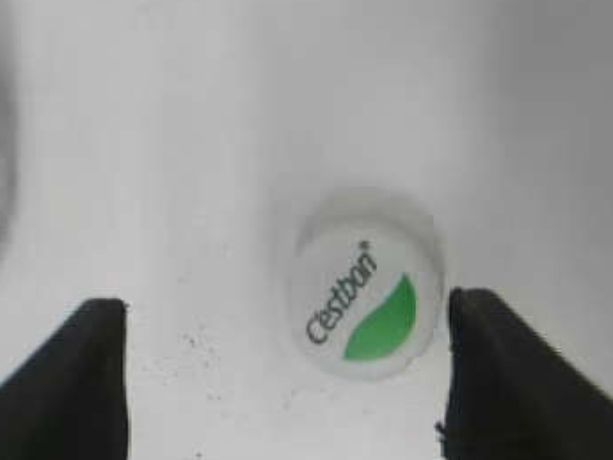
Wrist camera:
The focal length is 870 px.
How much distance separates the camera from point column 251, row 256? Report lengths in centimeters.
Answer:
I'd estimate 18.6 cm.
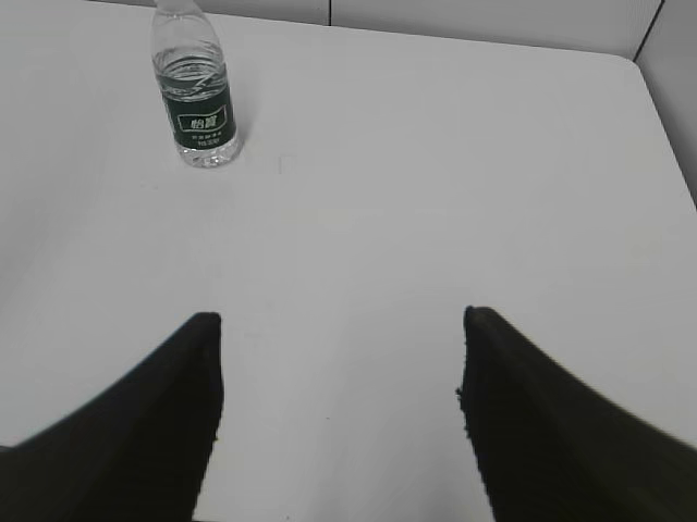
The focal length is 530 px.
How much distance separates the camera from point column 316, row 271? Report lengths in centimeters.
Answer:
I'd estimate 43.0 cm.
